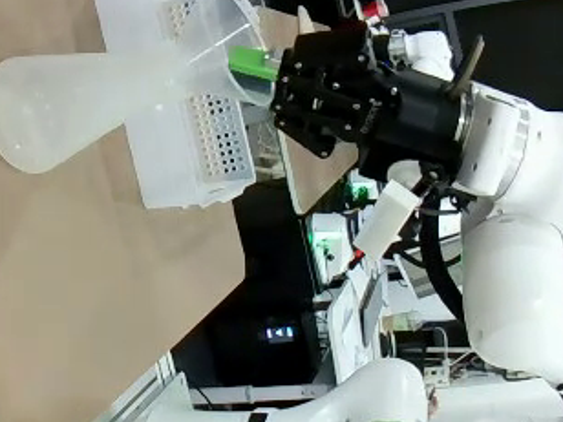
### What's the distance from my viewpoint to the point at (x=357, y=280)? (Unit: meters) Roughly is fine.
2.25 m

### What's the range from the camera to the point at (x=265, y=390)? (Unit: meters) Roughly is fine.
2.17 m

### How far is the point at (x=368, y=90) located from the point at (x=92, y=300)? (Unit: meters) Roughly is fine.
0.33 m

### Say the depth of the point at (x=92, y=300). (Unit: meters) Roughly is fine.
0.61 m

### What's the camera depth reading for the point at (x=534, y=209)? (Unit: meters) Roughly is fine.
0.52 m

### Work out how far the point at (x=340, y=172) is from the point at (x=163, y=337). (Unit: meters) Roughly is fine.
1.73 m

### How big is the depth gap between the point at (x=163, y=337) and the point at (x=368, y=90)? (Unit: meters) Roughly is fine.
0.25 m

### Depth to the point at (x=340, y=172), please. (Unit: meters) Roughly is fine.
2.41 m

